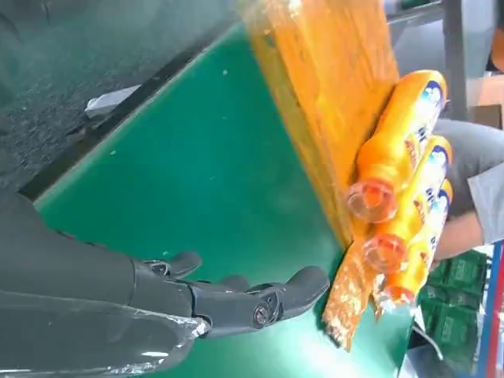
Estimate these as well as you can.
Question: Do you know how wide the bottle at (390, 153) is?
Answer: About 0.077 m across.

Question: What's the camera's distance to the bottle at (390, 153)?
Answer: About 0.447 m.

